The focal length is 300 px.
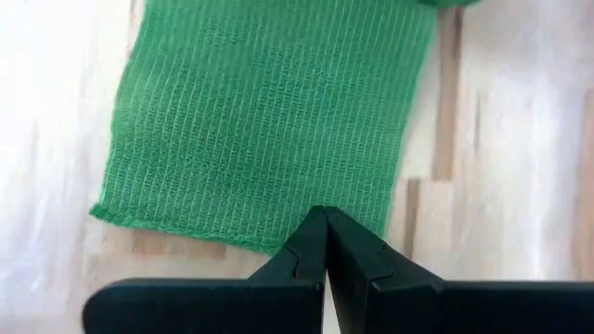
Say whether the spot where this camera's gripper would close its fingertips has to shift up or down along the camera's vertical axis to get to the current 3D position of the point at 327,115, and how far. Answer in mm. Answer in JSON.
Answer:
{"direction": "up", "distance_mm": 39}

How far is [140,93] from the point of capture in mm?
97

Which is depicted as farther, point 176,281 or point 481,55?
point 481,55

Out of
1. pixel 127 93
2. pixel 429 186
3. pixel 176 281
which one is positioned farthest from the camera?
pixel 429 186

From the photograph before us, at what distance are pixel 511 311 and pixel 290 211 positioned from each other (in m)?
0.076

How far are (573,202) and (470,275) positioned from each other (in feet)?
0.192

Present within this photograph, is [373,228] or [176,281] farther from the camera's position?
[373,228]

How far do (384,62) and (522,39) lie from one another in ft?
0.213

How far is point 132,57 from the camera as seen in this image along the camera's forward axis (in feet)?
0.321

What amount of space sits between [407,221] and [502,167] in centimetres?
4.8

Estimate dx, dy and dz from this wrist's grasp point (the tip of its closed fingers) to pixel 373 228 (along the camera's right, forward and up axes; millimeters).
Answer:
(18, 3, -3)

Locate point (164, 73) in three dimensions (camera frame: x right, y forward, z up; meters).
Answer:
(-0.044, 0.099, 0.032)

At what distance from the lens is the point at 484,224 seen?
12.2 cm

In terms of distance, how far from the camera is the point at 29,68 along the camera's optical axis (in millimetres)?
93

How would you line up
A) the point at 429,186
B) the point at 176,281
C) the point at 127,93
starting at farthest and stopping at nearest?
the point at 429,186 → the point at 127,93 → the point at 176,281

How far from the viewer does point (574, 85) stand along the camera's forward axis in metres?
0.130

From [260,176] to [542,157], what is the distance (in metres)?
0.120

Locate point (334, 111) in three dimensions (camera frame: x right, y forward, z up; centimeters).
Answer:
(1.3, 10.9, 2.1)

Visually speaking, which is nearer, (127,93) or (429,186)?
(127,93)

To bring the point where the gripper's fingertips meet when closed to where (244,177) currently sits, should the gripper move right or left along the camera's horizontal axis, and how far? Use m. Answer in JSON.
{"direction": "left", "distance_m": 0.029}

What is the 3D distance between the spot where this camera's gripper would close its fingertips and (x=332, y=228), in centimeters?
2.4

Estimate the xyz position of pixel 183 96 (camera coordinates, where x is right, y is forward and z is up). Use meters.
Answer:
(-0.039, 0.100, 0.025)

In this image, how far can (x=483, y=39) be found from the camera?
122mm

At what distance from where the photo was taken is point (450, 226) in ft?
0.392

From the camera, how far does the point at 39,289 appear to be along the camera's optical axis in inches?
3.69

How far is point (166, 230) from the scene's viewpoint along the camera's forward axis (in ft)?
0.322

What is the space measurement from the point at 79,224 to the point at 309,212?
0.244 ft
